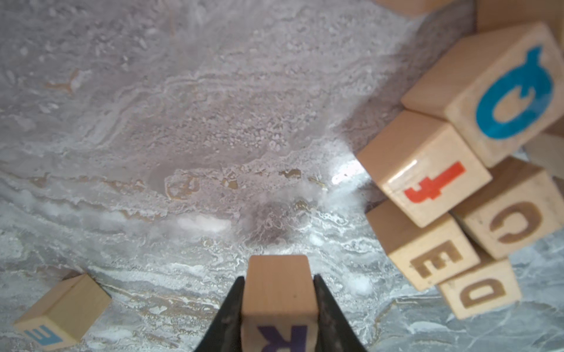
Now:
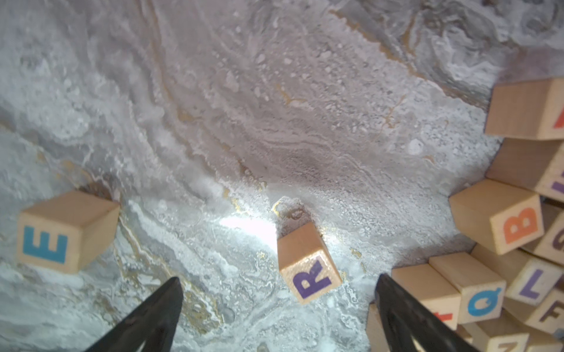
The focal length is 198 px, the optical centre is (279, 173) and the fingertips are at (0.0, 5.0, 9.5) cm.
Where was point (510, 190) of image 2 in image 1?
out of view
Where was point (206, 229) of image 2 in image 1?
[148, 251]
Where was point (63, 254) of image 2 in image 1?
[55, 335]
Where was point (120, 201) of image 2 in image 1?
[85, 271]
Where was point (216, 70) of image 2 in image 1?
[8, 124]
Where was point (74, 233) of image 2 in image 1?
[44, 320]
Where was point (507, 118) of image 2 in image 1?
out of view
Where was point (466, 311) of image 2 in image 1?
[485, 137]
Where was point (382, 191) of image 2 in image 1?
[247, 78]
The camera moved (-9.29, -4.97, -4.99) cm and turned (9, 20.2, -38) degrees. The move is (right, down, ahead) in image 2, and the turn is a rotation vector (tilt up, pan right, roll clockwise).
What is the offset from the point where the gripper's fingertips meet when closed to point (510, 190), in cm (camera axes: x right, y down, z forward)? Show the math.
Same point in image 1: out of view, so can't triangulate
Depth ≈ 12.3 cm
Right of the camera = (x - centre x) · depth / focal length = (510 - 279) · 12.3 / 198 = 14.4 cm
Down from the camera = (y - centre y) · depth / focal length = (190 - 173) · 12.3 / 198 = 1.1 cm
Offset = (right, down, depth) - fingertips = (14.4, 1.1, 12.3) - (0.0, 5.0, 9.5) = (14.4, -3.9, 2.8) cm
Between the fingers? no
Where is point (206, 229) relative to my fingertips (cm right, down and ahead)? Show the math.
Same point in image 1: (148, 251)
Lens distortion: small
Corrected for the turn = (148, 251) rotated by (-9, -20.2, 38) degrees = (-49, 150)
Disparity in x = -49 - 206 = -255 px
Pixels from centre = -49 - 279 = -328 px
Depth = (focal length · move right - pixels from centre · move ahead) / disparity = (198 · (-9.29) - (-328) · (-4.99)) / (-255) = (-1839.42 - 1636.72) / (-255) = -3476.14 / (-255) = 13.6 cm
Right of the camera ≈ -5.0 cm
Down from the camera ≈ 3.6 cm
Offset = (right, down, depth) - fingertips = (-5.0, 3.6, 13.6) - (0.0, 5.0, 9.5) = (-5.0, -1.4, 4.1) cm
Between the fingers? no
